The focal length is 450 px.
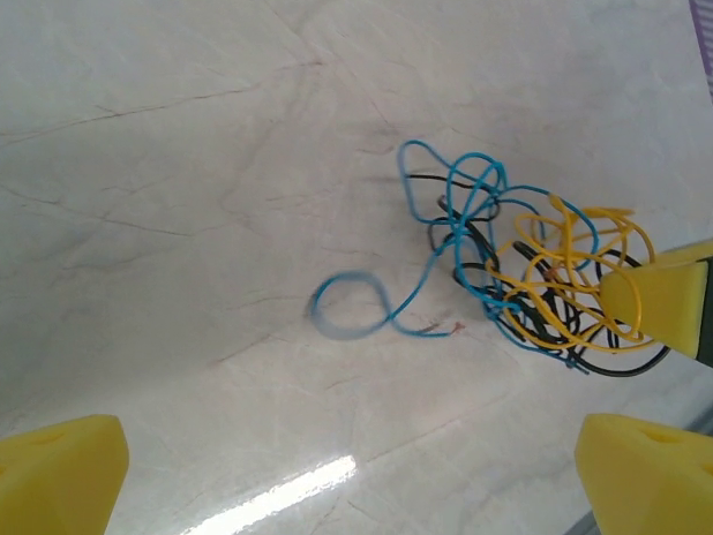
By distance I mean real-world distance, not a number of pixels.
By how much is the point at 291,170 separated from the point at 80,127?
0.266 feet

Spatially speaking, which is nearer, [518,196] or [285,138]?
[285,138]

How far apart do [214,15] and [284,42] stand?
32 mm

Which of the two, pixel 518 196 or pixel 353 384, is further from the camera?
pixel 518 196

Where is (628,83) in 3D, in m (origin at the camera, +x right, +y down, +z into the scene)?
(0.229, -0.155, 0.382)

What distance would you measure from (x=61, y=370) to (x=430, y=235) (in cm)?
17.2

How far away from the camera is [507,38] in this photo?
297 mm

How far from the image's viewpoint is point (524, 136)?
0.294m

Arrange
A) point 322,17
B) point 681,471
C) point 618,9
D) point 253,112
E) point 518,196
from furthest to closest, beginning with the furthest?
point 618,9 > point 518,196 > point 322,17 > point 253,112 > point 681,471

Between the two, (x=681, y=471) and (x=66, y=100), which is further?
(x=66, y=100)

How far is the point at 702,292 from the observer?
0.157 meters

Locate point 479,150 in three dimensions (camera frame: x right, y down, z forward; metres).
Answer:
(0.072, -0.069, 0.268)

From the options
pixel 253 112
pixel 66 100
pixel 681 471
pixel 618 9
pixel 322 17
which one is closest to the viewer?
pixel 681 471

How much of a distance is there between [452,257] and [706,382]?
303 mm

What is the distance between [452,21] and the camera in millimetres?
271

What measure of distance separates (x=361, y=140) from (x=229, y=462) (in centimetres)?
15.5

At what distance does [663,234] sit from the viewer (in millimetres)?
381

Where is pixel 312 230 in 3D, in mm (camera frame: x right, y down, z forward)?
(-20, -17, 201)

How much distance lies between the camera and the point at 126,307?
157 millimetres

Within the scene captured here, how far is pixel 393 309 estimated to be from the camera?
220mm

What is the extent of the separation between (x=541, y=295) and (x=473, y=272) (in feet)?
0.158

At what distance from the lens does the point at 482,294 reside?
243 millimetres

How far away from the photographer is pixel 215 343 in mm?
172
